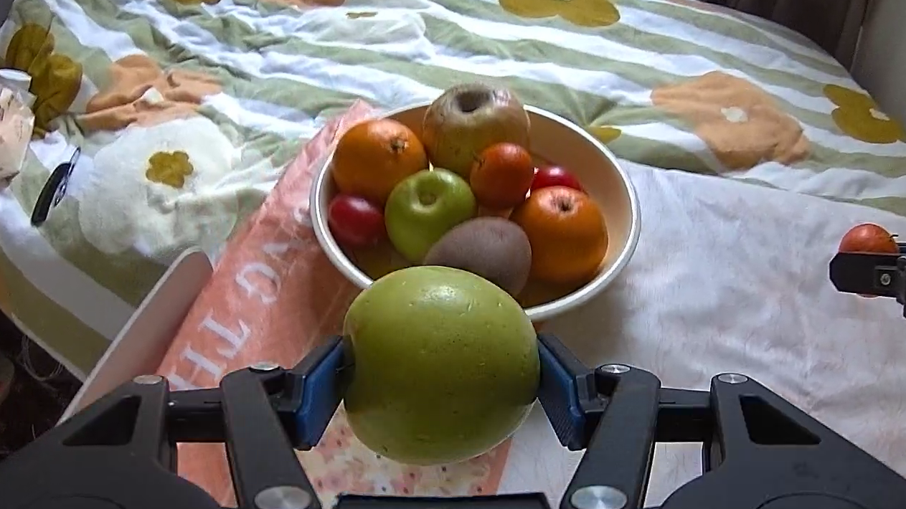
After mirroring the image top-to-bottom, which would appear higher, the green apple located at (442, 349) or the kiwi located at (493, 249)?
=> The green apple
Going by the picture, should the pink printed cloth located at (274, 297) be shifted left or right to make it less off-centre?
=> Right
